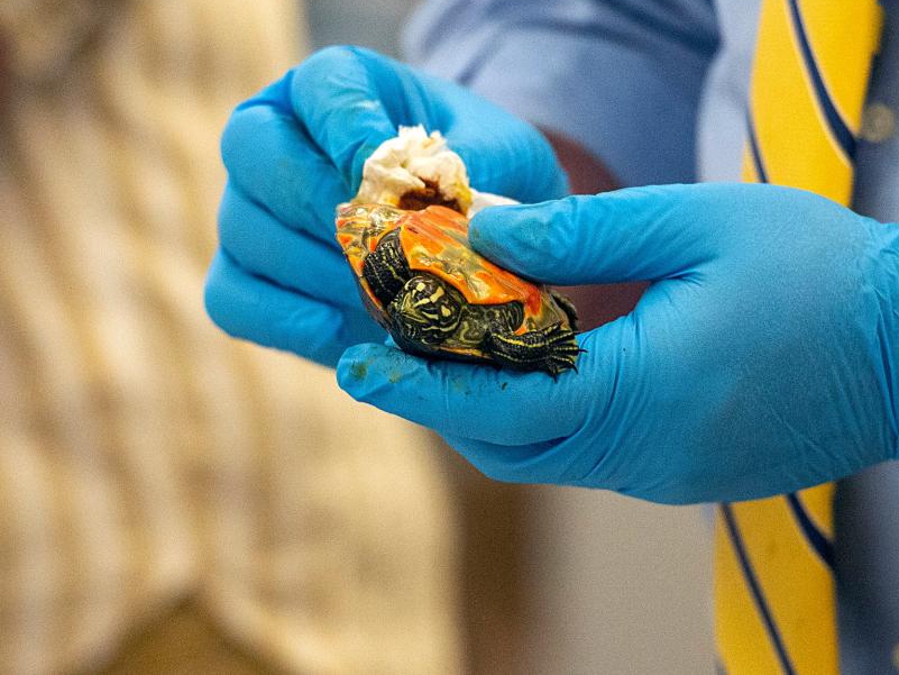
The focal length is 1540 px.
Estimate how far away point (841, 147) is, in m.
0.494
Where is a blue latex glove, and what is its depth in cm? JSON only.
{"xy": [705, 346], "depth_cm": 45.1}
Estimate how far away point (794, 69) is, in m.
0.496
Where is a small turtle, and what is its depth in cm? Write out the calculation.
Position in the image: (451, 292)
Edges: (337, 225), (575, 364)
Span in the image = √((575 − 337)² + (364 − 225)²) = 276 px
Physical span ≈ 8.1 cm
Depth = focal length × physical span ÷ span in the image = 1540 × 8.1 ÷ 276 = 45.2 cm
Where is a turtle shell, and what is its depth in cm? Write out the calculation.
Position in the image: (442, 260)
Edges: (337, 212), (572, 320)
Span in the image = √((572 − 337)² + (320 − 212)²) = 259 px
Physical span ≈ 7.8 cm
Depth = focal length × physical span ÷ span in the image = 1540 × 7.8 ÷ 259 = 46.4 cm
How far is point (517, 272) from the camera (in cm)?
46.9
